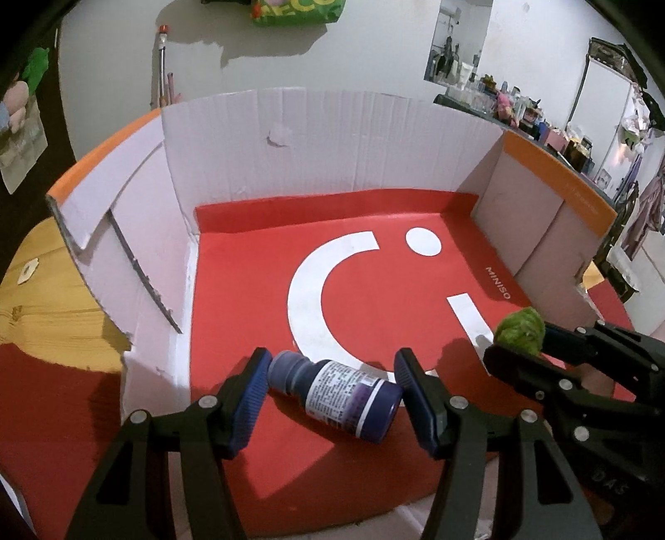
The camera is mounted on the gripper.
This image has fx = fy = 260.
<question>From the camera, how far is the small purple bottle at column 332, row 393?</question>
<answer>The small purple bottle at column 332, row 393 sits about 3.6 inches away.</answer>
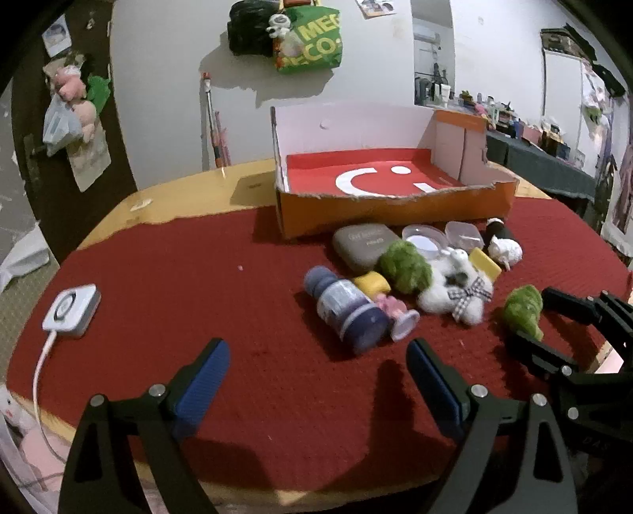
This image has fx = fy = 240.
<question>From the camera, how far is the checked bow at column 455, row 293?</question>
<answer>The checked bow at column 455, row 293 sits about 5.5 inches away.</answer>
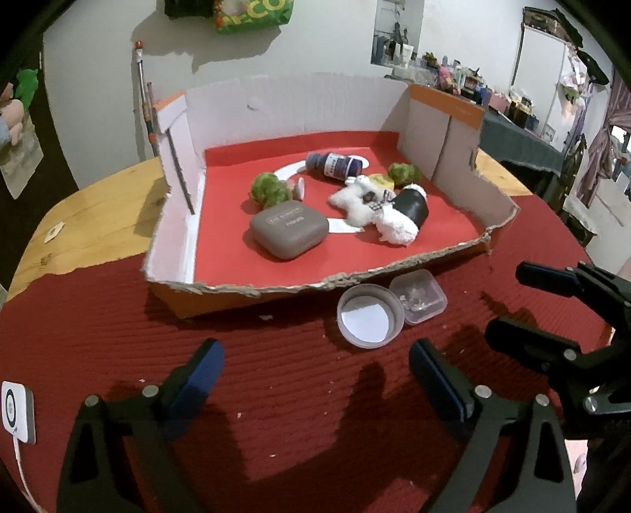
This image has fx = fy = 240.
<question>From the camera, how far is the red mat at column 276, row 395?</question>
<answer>The red mat at column 276, row 395 sits about 4.7 inches away.</answer>
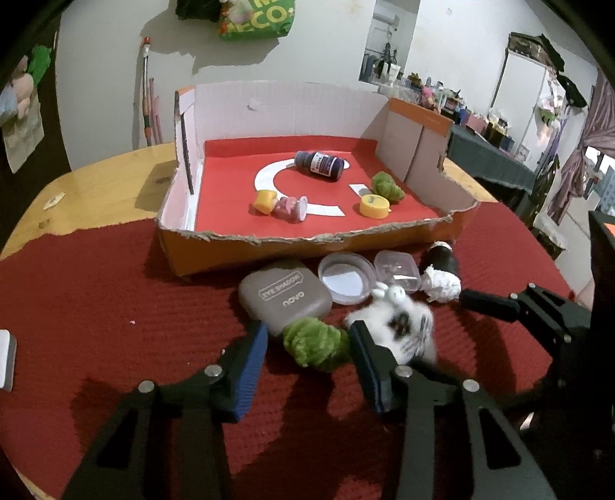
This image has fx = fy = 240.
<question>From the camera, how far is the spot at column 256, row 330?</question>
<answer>The spot at column 256, row 330 sits about 4.3 inches away.</answer>
